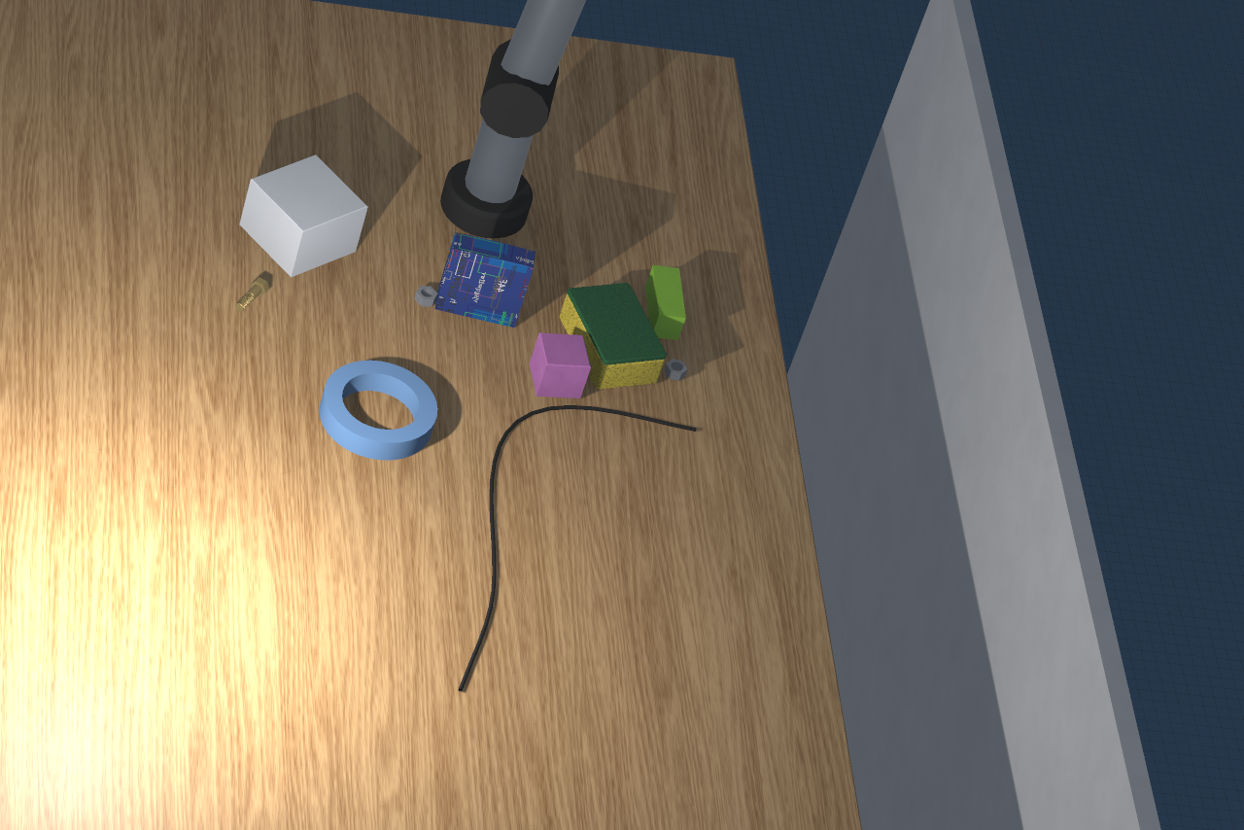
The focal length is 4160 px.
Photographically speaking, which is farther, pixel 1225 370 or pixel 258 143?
pixel 1225 370

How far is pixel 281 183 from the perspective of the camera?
412.0cm

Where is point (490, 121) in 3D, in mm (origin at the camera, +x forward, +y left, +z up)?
(4136, 131, 292)

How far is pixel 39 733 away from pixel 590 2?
2.258 meters

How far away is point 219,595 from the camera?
3.794m

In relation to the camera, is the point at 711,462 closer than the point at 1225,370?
Yes

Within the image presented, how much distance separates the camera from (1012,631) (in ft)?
13.235

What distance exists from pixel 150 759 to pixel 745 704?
0.574 meters

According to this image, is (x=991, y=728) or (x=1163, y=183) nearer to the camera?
(x=991, y=728)

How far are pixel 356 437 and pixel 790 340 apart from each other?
1407mm

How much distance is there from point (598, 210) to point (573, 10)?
31.6 cm

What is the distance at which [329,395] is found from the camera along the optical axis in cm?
398.0

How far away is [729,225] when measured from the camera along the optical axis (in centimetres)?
434.2

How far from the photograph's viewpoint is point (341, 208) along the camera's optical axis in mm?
4115

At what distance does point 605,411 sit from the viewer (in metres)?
4.091

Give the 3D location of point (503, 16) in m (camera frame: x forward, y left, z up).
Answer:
(5.602, 0.159, 0.538)

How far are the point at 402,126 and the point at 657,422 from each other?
46.4 cm

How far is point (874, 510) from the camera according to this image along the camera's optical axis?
14.823 feet

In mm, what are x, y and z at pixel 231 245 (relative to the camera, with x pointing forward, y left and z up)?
(4132, 388, 169)

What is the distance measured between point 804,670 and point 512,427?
1.255 feet

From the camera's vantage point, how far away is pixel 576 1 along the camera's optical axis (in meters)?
4.043
